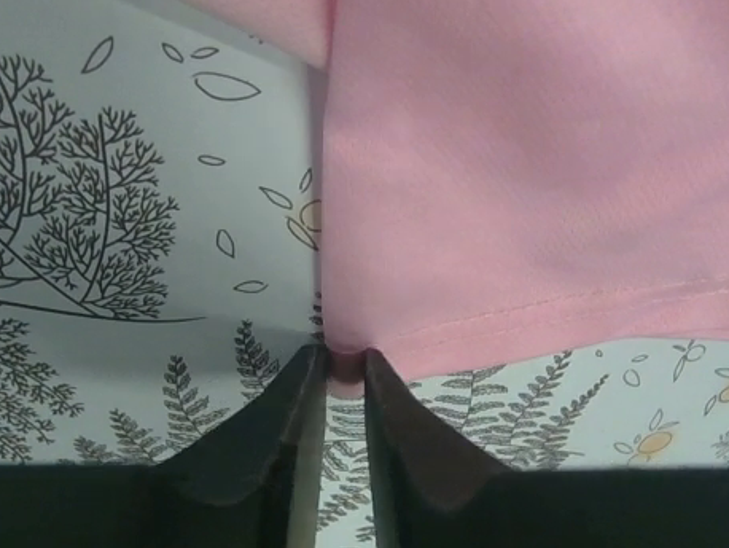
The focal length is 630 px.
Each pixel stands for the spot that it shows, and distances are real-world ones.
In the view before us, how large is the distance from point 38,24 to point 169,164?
0.098 feet

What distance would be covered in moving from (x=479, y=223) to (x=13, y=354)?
0.335ft

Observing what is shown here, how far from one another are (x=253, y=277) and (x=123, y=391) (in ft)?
0.136

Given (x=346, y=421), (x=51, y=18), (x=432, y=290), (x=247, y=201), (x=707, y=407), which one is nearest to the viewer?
(x=51, y=18)

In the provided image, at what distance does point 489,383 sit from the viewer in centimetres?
17.3

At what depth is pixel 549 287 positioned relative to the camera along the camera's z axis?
153 mm

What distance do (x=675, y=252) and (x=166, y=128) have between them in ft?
0.389

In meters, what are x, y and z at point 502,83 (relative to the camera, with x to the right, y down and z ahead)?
(0.025, -0.034, 0.113)

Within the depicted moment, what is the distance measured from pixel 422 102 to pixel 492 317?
0.063 meters

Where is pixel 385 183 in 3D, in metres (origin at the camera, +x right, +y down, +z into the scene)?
(0.004, -0.018, 0.124)

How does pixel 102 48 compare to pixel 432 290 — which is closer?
pixel 102 48

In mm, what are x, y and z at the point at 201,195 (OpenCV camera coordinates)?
(-31, -15, 118)

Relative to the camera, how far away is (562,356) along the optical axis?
17.4cm

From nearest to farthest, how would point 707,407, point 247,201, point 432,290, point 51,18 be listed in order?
point 51,18 < point 247,201 < point 432,290 < point 707,407

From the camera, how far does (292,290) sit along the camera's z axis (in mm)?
137

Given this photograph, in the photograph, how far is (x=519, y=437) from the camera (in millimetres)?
191

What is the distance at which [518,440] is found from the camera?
0.629ft

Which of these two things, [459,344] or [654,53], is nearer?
[654,53]

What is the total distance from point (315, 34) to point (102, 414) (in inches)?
3.85

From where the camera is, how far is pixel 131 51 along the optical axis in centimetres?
10.1

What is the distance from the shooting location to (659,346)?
0.603 ft

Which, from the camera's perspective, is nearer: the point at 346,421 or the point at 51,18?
the point at 51,18

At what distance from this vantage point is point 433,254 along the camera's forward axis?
0.137m
